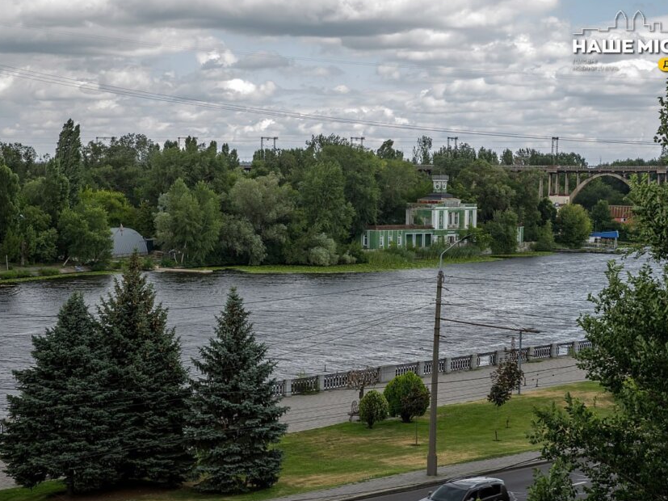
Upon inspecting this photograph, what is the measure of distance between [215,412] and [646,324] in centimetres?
1473

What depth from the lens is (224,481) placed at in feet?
74.1

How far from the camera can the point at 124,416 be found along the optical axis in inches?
908

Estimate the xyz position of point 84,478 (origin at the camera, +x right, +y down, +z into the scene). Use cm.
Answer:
(-642, 587, 2260)

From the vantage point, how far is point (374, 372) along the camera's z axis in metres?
35.7

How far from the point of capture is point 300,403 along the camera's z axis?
33.8m

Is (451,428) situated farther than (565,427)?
Yes

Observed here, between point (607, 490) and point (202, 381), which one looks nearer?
point (607, 490)

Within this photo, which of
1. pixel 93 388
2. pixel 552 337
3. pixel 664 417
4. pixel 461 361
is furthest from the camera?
pixel 552 337

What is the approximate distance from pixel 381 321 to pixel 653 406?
47.7m

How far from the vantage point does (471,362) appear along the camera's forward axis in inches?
1624

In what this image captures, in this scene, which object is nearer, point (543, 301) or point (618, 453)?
point (618, 453)

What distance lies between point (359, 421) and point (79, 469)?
1139 cm

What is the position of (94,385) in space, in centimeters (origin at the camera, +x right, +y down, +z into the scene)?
(-626, 354, 2295)

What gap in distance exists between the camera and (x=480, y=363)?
42.1 metres

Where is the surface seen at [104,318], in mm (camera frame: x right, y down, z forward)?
(-6311, 1878, 24116)

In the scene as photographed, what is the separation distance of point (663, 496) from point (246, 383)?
45.6 feet

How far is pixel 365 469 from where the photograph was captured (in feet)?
80.4

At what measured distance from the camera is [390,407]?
31.5m

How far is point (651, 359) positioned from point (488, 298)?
196ft

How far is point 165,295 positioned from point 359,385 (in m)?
37.8

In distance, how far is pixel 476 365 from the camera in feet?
136

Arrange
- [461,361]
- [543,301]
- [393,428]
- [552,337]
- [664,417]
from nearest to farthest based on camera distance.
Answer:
[664,417]
[393,428]
[461,361]
[552,337]
[543,301]
